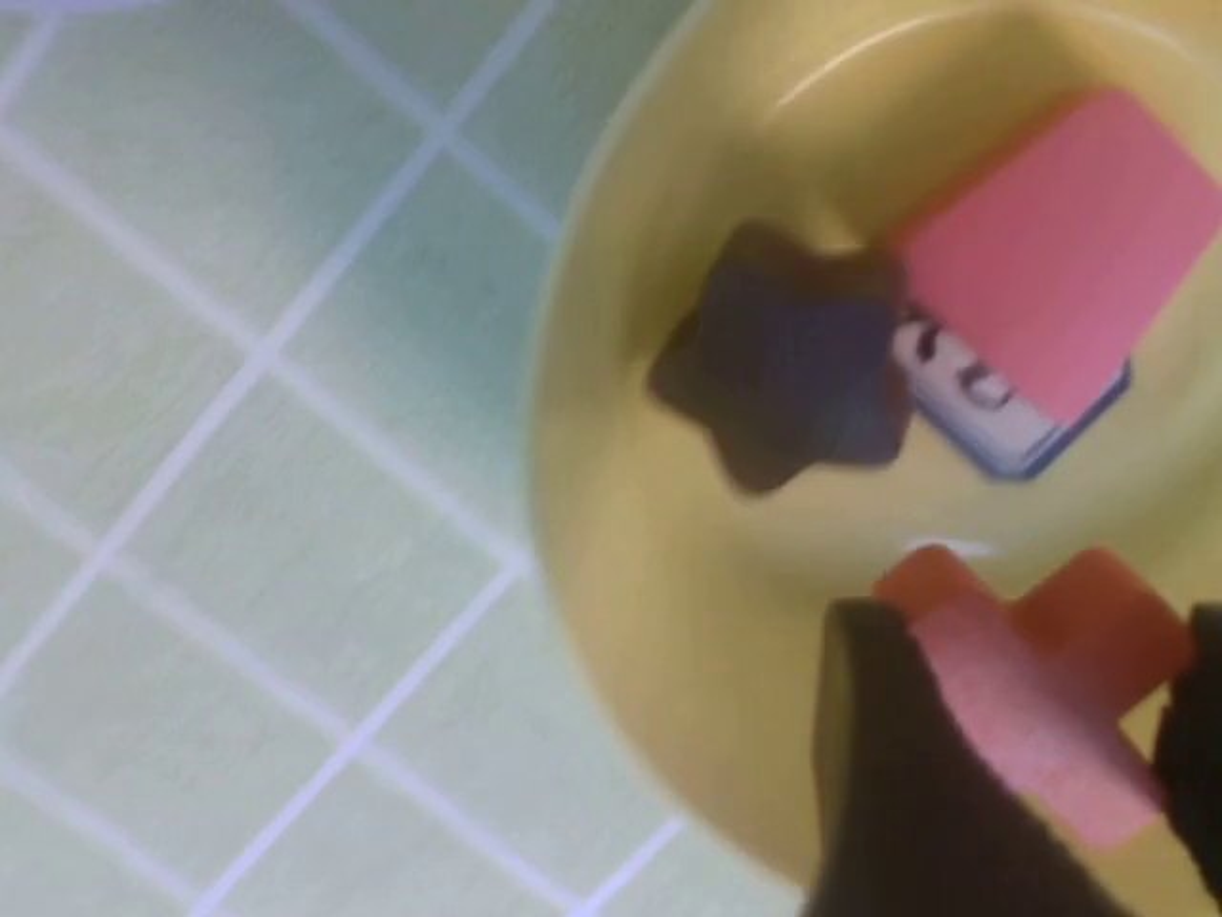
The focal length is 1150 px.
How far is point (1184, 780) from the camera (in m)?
0.111
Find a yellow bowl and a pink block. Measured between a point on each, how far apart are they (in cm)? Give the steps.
Yellow bowl: pixel (816, 115), depth ≈ 15.8 cm
Pink block: pixel (1051, 266), depth ≈ 15.1 cm
Difference across the image ≈ 3.7 cm
Depth difference = 15.8 − 15.1 = 0.7 cm
Distance = √(difference across the image² + depth difference²) = √(3.7² + 0.7²) = 3.8 cm
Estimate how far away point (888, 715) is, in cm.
9.1
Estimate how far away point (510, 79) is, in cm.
16.3
